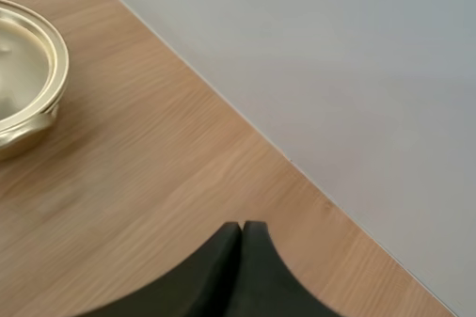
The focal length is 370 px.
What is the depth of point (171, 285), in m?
0.071
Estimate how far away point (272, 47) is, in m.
0.371
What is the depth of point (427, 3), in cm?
25.0
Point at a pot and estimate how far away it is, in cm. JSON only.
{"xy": [15, 87], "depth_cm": 32.5}
